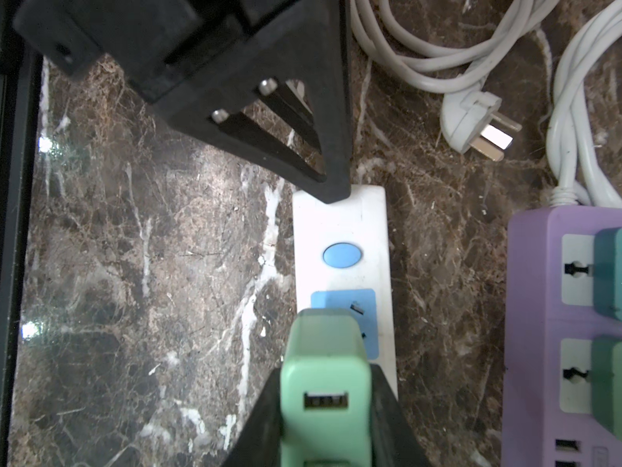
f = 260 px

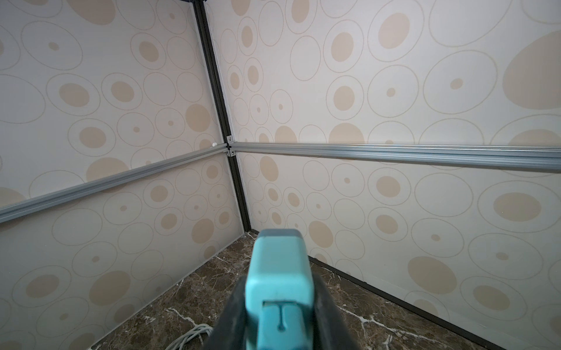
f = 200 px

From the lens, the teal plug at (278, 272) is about 3 inches away.
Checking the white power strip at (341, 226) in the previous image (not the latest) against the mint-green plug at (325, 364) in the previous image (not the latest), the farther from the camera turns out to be the white power strip.
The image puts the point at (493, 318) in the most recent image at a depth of 18 inches.
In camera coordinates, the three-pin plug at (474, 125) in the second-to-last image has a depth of 5 inches.
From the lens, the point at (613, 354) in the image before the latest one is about 4 inches away.
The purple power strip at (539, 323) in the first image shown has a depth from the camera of 5 inches.
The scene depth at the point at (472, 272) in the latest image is 18 inches.
